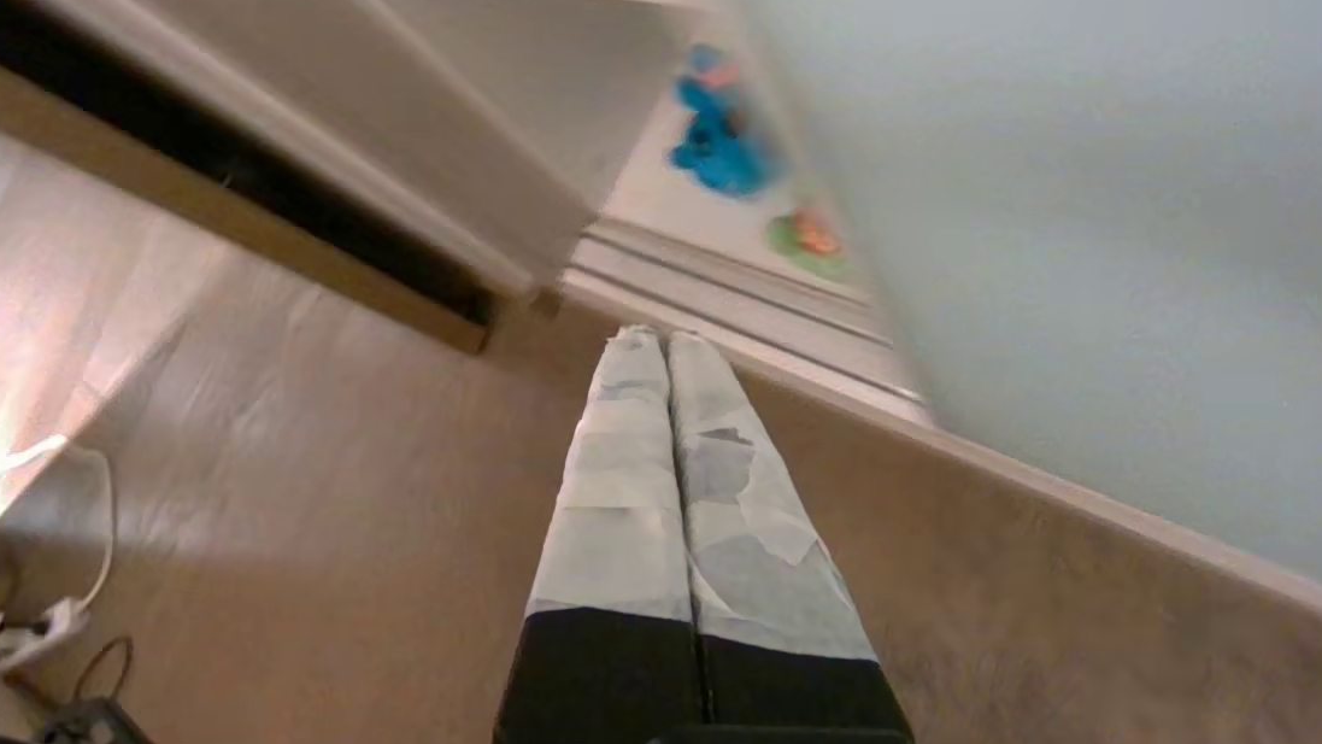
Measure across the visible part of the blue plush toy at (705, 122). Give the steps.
Actual size ≈ 15.1 cm
Endpoints: (686, 77), (736, 196)
Size in pixels = √((736 − 686)² + (196 − 77)²) = 129 px
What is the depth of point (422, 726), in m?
1.018
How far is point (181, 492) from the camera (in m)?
1.402
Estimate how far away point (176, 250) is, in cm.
162.6
